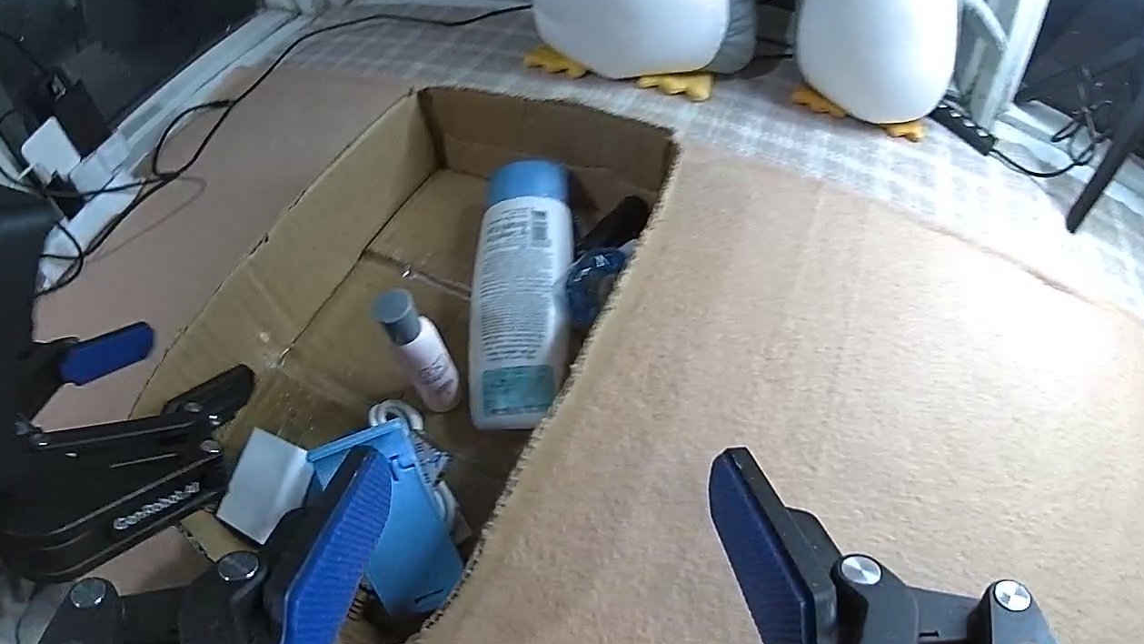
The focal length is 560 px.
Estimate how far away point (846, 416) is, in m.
0.23
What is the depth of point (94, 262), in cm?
36.6
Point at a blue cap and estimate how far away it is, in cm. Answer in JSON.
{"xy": [522, 179], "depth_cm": 28.6}
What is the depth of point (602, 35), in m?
0.37
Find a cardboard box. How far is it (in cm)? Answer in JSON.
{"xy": [391, 216], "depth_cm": 33.2}
